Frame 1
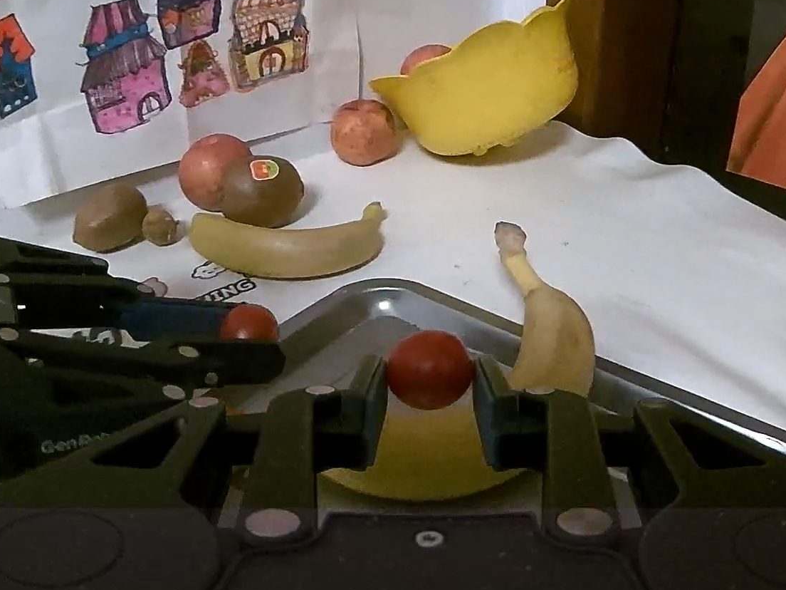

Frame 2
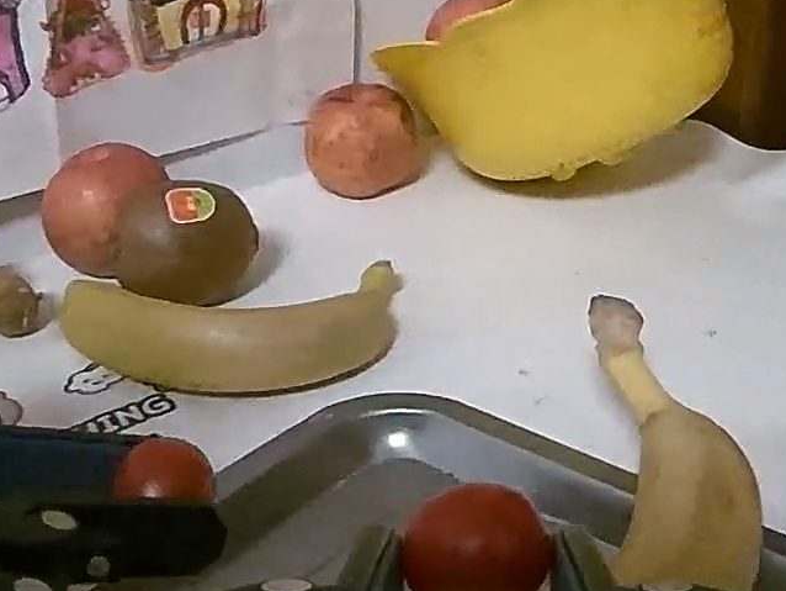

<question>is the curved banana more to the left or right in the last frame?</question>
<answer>Left</answer>
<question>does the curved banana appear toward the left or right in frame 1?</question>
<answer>Left</answer>
